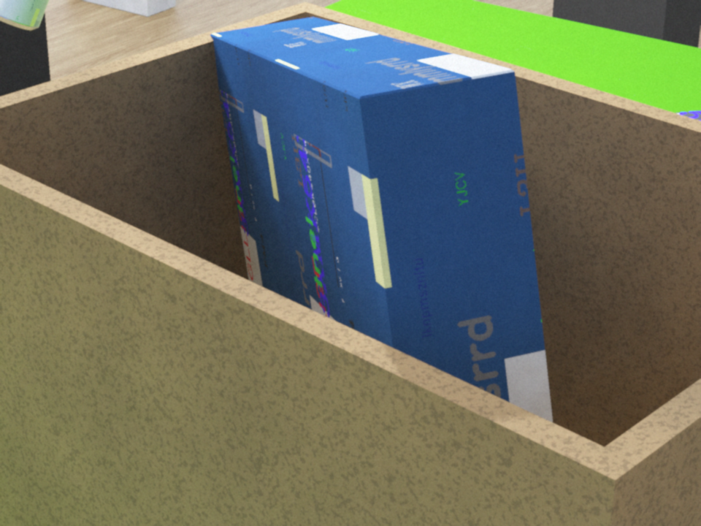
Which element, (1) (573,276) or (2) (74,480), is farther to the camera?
(1) (573,276)

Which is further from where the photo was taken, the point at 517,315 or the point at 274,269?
the point at 274,269

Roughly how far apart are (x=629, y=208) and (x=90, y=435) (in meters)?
0.271

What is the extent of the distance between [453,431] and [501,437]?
2.0 cm

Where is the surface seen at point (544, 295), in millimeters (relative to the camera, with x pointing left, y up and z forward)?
(-98, -16, 776)

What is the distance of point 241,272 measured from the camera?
2.809 ft

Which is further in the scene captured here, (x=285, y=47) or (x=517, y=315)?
(x=285, y=47)

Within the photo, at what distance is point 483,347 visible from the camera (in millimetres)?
548

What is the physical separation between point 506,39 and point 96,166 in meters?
0.783

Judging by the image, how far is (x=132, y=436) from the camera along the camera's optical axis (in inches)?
24.29

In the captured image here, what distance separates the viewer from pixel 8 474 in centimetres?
70.2

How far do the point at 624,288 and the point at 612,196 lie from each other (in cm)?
4.6

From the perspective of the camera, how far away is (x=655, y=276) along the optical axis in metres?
0.723

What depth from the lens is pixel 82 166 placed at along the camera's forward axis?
74.5 centimetres

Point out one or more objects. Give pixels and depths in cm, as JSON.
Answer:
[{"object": "box", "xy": [388, 195], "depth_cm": 52.7}]

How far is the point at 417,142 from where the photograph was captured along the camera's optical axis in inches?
20.69

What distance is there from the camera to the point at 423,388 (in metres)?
0.486

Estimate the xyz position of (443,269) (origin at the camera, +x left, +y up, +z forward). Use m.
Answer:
(-0.033, -0.002, 0.538)
